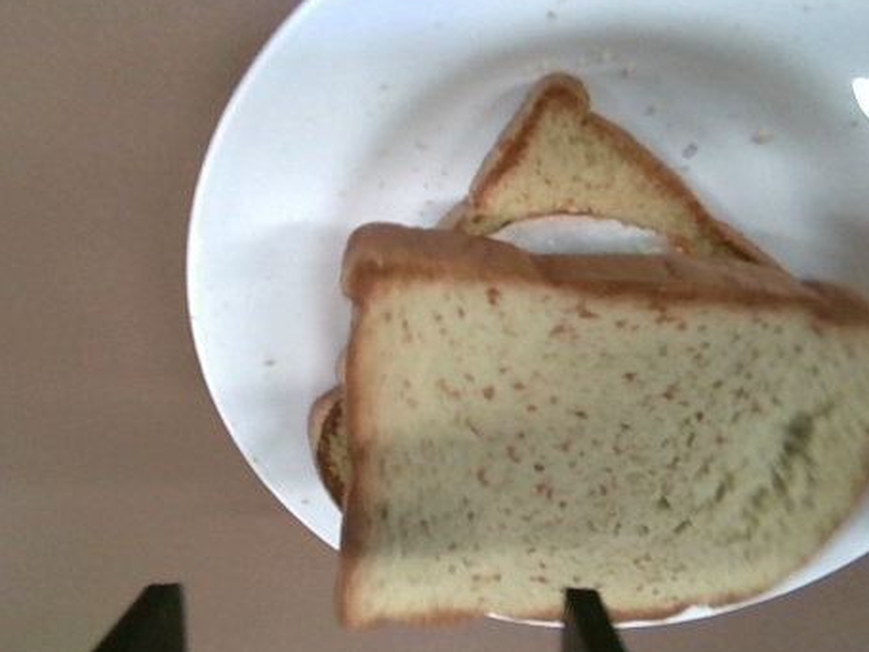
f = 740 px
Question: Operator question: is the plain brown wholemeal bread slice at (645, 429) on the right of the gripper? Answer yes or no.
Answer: Yes

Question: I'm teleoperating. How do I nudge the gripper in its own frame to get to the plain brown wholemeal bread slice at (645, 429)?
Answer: Right 0.063 m, up 0.038 m and forward 0.017 m

